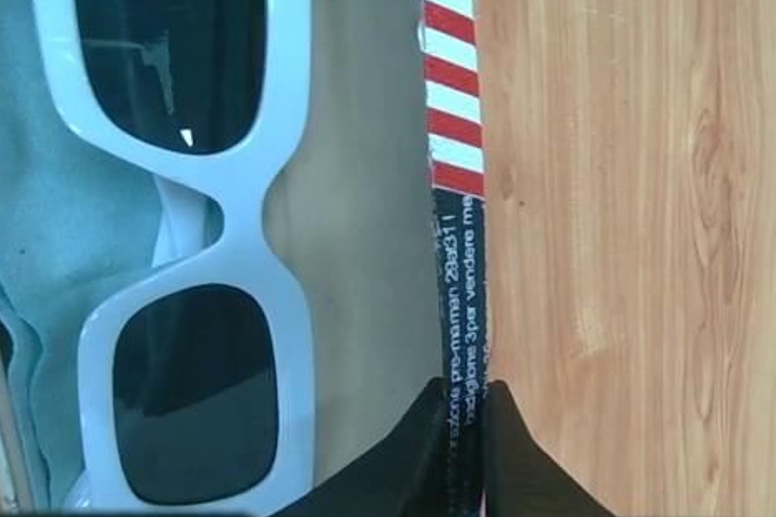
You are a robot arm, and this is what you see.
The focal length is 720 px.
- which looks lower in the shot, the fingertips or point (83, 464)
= Point (83, 464)
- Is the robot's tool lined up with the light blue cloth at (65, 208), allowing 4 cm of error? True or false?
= False
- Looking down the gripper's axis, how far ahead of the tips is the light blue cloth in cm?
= 1.4
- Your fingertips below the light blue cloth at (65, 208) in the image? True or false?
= True
